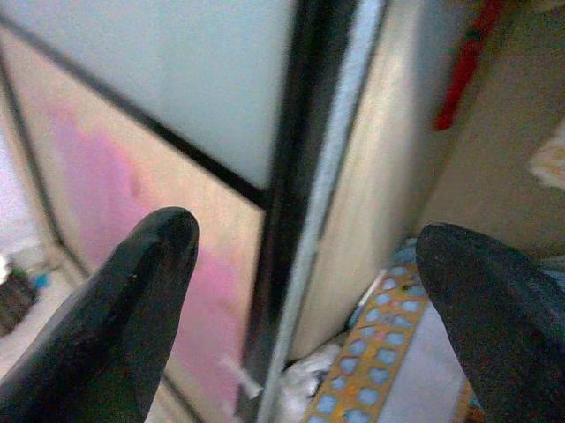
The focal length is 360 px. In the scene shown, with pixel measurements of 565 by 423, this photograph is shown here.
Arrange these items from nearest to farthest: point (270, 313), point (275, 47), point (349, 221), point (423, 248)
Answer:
point (423, 248), point (275, 47), point (270, 313), point (349, 221)

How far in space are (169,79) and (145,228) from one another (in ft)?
0.990

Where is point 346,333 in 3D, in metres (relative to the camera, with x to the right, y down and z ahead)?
(0.120, 0.240, 0.700)

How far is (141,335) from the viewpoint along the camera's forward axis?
65 millimetres

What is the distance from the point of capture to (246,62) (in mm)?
259

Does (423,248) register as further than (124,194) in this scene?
No

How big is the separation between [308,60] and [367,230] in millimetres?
362

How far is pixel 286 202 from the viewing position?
28.8 centimetres

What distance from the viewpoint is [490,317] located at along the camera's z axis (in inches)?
2.75

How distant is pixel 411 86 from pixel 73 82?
0.447m

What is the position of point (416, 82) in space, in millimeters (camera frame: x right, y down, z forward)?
(144, -141, 392)

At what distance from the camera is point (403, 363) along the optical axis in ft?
1.943

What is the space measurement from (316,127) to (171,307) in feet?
0.601

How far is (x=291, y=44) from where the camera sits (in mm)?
222

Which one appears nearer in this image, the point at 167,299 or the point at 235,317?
the point at 167,299

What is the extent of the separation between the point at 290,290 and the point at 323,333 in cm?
35.3

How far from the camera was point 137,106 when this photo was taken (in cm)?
39.9

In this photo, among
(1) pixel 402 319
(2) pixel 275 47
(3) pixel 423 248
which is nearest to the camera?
(3) pixel 423 248

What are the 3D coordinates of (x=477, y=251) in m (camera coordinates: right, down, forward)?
(0.041, 0.009, 0.076)

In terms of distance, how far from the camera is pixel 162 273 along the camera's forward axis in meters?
0.073

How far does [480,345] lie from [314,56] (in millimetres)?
190

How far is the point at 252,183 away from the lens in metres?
0.307

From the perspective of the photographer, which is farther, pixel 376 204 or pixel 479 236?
pixel 376 204
